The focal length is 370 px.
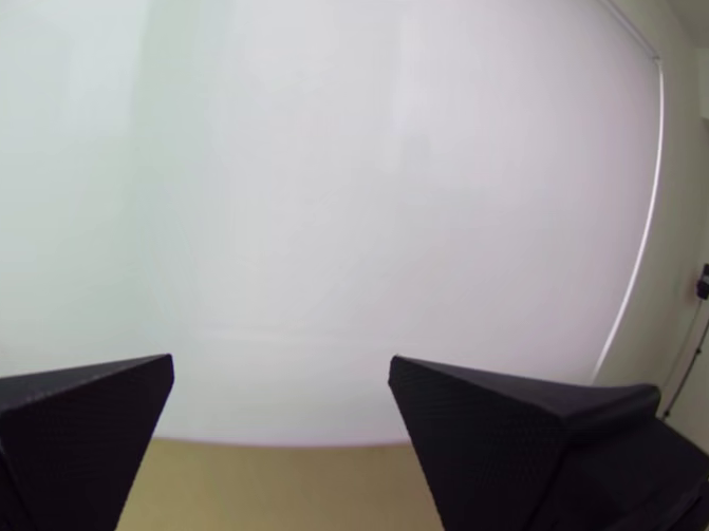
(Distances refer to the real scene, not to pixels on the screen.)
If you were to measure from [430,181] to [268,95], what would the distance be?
0.295m

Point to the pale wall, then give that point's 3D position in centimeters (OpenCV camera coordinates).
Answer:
[275,192], at (-11.4, -10.8, 52.0)

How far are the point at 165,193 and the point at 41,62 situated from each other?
31.0 cm

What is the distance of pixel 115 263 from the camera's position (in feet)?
1.527

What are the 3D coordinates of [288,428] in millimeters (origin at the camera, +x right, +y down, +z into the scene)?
(-119, 323, 665)

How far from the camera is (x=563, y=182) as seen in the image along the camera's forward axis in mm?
715

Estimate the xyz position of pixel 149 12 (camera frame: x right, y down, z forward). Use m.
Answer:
(-0.274, -0.378, 0.372)

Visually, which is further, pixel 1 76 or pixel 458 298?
pixel 458 298

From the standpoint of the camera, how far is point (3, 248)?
38.2cm

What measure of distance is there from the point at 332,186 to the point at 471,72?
337mm

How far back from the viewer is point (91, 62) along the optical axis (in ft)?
1.197

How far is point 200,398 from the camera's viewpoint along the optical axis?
1.915 feet

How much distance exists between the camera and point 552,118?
0.654 m

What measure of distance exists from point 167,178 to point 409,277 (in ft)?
1.402

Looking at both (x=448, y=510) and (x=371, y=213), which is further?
(x=371, y=213)

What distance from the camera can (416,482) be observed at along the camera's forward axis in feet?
2.109

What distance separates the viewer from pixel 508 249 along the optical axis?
2.318 feet

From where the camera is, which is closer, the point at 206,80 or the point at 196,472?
the point at 206,80
